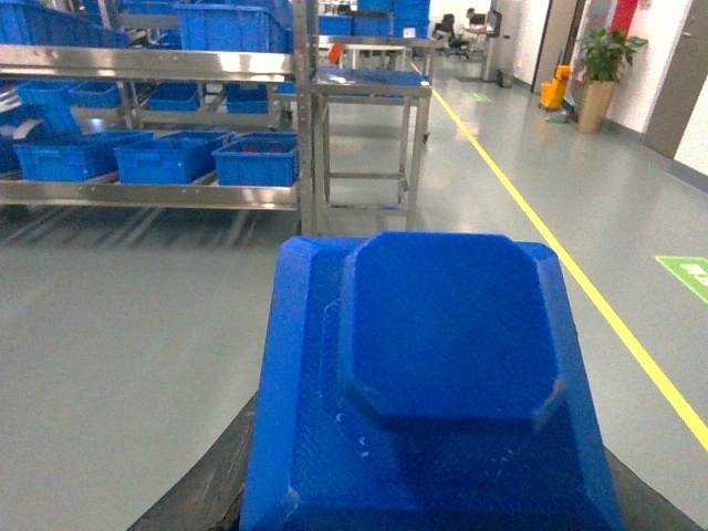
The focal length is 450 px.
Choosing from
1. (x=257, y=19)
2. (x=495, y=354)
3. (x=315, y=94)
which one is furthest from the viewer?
(x=315, y=94)

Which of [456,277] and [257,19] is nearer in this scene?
[456,277]

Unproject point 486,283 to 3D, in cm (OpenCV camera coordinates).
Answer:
(1.7, 0.1, 6.5)

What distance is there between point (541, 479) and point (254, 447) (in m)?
0.040

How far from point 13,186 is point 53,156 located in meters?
0.212

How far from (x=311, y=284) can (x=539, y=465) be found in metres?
0.041

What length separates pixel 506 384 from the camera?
0.192ft

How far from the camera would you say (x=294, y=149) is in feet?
6.762

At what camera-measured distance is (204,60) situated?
1.712m

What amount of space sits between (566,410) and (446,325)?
0.93 inches

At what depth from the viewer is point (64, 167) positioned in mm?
2039

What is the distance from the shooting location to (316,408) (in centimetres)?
6.1

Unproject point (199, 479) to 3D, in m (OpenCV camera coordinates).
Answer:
(-0.024, 0.030, 0.066)

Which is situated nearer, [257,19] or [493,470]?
[493,470]

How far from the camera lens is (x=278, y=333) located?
0.214ft

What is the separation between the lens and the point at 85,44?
6.664 ft

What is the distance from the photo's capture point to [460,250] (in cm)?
6.6

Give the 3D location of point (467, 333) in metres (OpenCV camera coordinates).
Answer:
(0.014, 0.008, 0.061)

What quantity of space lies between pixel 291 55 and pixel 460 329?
6.295 ft

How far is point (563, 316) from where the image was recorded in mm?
66

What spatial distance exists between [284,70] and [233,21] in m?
0.246

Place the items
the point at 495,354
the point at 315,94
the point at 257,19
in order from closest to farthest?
the point at 495,354 → the point at 257,19 → the point at 315,94
